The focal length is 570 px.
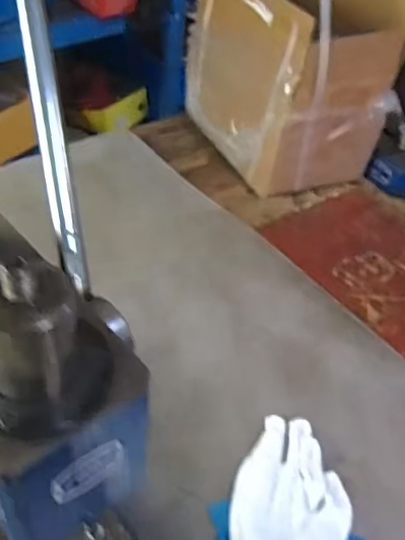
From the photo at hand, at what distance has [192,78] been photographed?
953 millimetres

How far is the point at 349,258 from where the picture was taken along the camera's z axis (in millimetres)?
749

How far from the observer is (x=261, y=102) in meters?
0.810

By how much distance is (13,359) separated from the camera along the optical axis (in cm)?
17.3

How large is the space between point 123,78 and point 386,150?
1060 millimetres

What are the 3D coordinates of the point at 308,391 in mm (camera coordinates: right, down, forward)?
(107, 127, 593)

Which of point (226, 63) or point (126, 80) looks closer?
point (226, 63)

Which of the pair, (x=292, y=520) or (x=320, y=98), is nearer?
(x=292, y=520)

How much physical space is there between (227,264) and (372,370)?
206mm

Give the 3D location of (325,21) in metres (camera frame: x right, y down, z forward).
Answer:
(0.138, -0.285, 0.712)

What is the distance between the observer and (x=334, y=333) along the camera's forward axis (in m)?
0.645

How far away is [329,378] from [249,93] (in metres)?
0.427

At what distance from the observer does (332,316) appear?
2.173 feet

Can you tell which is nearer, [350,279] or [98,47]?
[350,279]

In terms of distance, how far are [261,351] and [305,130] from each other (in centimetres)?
33.0

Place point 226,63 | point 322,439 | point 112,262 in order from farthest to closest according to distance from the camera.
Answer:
point 226,63
point 112,262
point 322,439

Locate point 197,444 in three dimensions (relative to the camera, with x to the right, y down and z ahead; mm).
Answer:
(-5, 166, 528)

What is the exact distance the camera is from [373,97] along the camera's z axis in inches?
31.56

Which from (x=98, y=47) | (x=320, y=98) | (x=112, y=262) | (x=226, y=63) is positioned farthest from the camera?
(x=98, y=47)

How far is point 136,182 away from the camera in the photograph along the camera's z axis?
79.3cm

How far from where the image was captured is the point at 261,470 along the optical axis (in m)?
0.506

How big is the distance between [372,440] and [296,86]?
1.429 feet

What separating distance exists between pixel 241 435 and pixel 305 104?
438 mm
